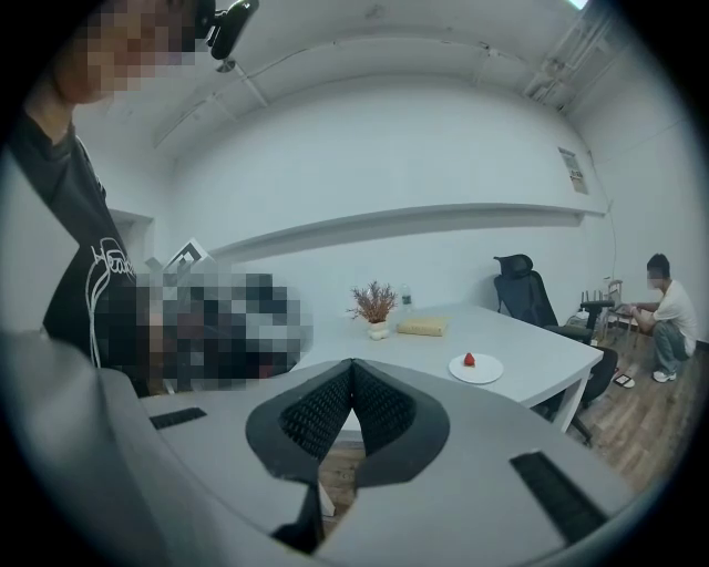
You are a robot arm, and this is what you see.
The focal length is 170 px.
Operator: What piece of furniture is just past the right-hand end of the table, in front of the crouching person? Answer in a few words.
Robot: An office chair.
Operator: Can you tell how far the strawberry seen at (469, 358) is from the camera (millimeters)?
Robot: 404
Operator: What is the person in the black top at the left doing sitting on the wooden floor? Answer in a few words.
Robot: They aren't on the floor; they're beside the table.
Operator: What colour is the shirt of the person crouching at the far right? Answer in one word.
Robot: White
